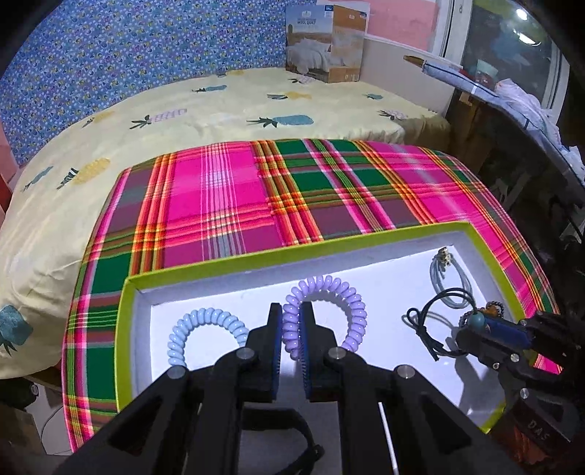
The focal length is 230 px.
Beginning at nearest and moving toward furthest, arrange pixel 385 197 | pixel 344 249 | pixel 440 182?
pixel 344 249, pixel 385 197, pixel 440 182

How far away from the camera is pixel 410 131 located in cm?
63.1

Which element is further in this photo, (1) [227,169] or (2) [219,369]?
(1) [227,169]

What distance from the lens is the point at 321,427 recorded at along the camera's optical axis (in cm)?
9.3

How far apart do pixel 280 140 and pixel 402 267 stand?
0.220 meters

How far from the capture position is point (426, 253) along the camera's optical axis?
17.1 cm

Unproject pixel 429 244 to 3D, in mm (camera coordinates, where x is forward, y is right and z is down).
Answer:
(167, 121, -5)

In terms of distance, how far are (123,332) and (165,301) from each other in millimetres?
40

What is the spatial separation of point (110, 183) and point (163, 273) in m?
0.375

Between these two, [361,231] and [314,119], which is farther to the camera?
[314,119]

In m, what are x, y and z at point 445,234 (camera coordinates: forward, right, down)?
(0.164, 0.138, -0.015)

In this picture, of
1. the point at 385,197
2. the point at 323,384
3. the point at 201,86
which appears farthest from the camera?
the point at 201,86

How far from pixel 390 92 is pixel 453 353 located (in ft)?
4.688

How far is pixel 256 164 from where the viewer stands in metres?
0.234

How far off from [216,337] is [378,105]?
1042mm

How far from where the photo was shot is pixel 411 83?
2.820 feet

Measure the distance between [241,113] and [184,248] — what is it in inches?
21.94

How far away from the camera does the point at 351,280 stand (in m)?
0.152

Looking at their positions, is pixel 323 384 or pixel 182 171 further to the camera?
pixel 182 171

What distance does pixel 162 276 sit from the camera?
115mm

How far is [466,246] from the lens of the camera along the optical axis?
169 millimetres

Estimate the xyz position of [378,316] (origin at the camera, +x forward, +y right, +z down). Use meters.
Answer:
(0.137, 0.060, 0.043)

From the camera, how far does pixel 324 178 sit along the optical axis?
229mm
